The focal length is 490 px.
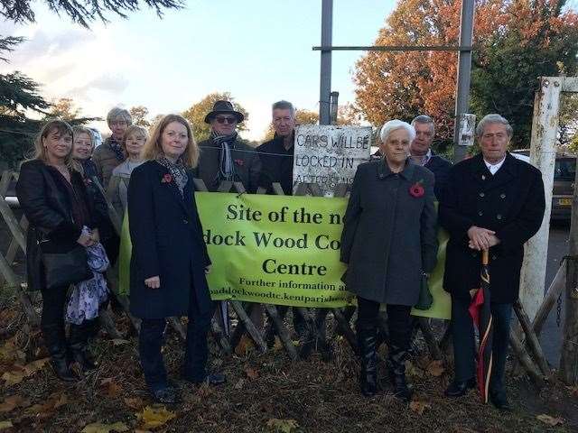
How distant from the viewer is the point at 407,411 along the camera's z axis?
324cm

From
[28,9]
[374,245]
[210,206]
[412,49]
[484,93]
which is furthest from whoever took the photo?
[484,93]

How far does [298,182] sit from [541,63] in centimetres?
2091

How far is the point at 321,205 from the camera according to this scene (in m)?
3.69

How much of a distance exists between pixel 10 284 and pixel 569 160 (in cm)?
1261

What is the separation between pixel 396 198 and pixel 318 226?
0.77 metres

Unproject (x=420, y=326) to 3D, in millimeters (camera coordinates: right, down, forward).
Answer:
(1024, 855, 3838)

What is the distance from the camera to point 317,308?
3922mm

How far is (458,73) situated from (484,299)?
3514 mm

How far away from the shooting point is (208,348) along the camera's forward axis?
13.2 feet

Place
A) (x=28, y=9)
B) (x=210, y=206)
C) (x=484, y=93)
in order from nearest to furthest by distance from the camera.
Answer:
(x=210, y=206)
(x=28, y=9)
(x=484, y=93)

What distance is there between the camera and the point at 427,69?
27.9 m

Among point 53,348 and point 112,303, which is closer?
point 53,348

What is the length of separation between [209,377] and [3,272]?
7.25 feet

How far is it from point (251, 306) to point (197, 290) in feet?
2.80

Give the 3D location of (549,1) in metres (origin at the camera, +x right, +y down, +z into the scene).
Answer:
(11.57, -9.56, 21.86)

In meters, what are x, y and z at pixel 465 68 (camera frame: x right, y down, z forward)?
(2.06, -1.74, 5.75)

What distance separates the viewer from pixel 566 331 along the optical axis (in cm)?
377

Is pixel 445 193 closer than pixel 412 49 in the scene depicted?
Yes

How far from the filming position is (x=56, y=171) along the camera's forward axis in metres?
3.30

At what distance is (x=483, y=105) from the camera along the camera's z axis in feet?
72.1

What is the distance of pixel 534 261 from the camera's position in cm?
400
